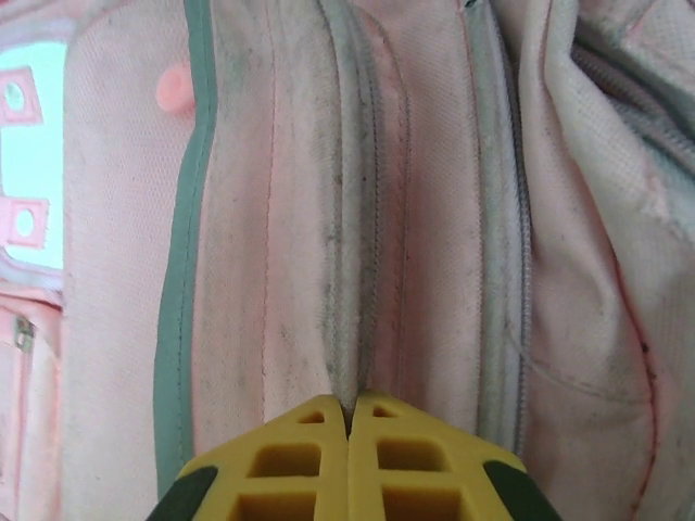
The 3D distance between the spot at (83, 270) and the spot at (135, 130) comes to 2.3 inches.
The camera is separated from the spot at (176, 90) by 5.7 inches.
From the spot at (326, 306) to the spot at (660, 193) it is 2.8 inches.
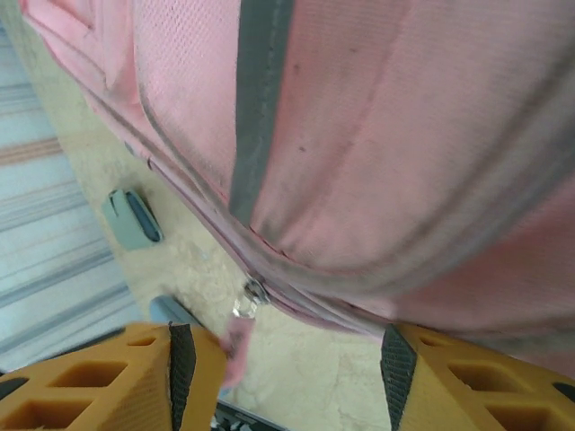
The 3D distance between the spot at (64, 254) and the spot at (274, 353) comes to 18.6 inches.
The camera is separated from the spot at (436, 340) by 3.2 inches.
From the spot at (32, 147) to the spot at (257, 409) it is 22.6 inches.
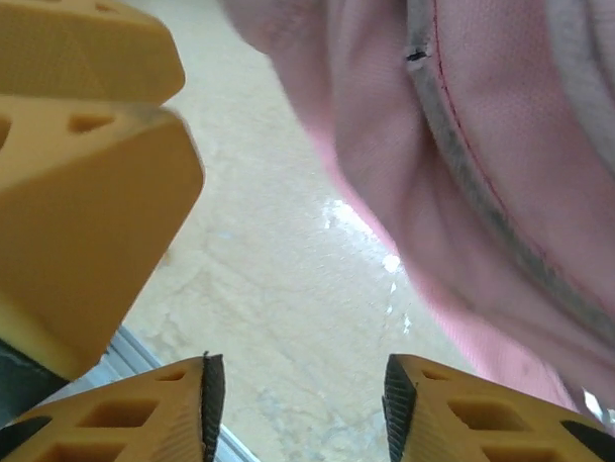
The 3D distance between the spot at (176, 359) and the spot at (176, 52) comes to 9.5 inches.
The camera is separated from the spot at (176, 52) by 3.8 inches.
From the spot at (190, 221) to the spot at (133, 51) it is 5.6 inches.
